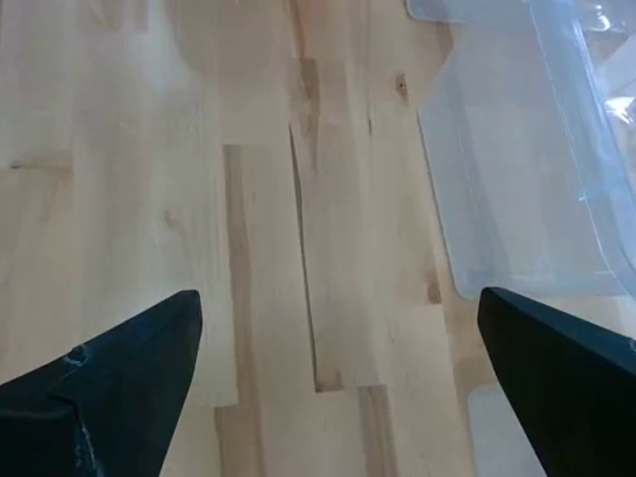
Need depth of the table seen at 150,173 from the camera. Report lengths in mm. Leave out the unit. 265
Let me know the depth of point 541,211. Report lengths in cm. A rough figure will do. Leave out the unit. 32
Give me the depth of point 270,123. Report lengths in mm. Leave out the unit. 290
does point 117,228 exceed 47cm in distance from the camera no
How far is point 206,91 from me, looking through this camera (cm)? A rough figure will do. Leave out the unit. 29
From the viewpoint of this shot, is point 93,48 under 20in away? yes
